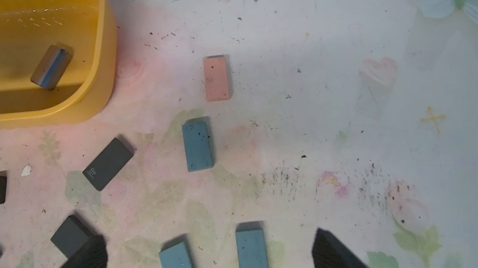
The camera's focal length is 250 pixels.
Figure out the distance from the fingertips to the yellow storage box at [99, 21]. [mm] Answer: 210 mm.
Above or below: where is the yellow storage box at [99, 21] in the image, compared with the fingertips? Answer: In the image, the yellow storage box at [99, 21] is above the fingertips.
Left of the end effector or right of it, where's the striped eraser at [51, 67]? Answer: Going by the photo, left.
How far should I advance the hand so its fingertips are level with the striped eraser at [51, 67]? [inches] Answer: Still 7.7 in.
